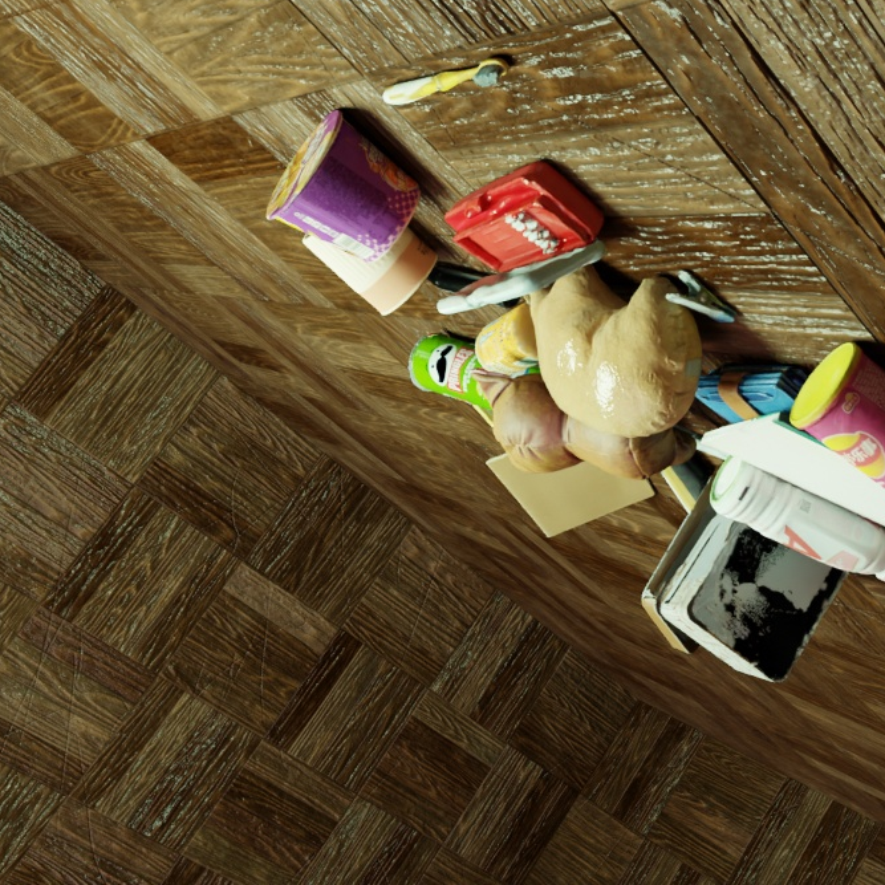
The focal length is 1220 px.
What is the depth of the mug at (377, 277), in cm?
120.5
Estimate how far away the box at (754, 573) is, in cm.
123.0
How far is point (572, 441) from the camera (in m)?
1.072
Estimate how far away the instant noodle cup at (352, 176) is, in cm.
106.3
